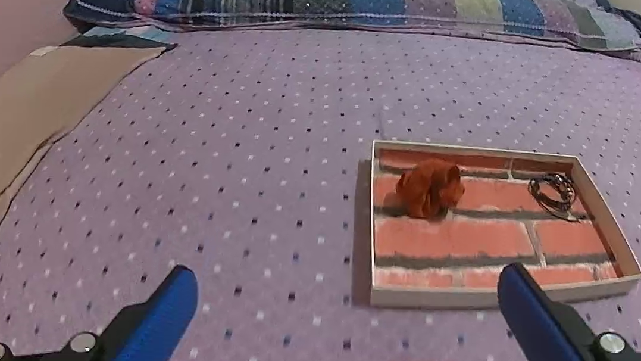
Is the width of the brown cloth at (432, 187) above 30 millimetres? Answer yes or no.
yes
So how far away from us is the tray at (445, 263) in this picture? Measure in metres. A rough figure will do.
0.39 metres
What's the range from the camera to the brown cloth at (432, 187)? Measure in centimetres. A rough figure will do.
43 centimetres
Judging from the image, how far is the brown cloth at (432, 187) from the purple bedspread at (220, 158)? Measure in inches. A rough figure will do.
12 inches
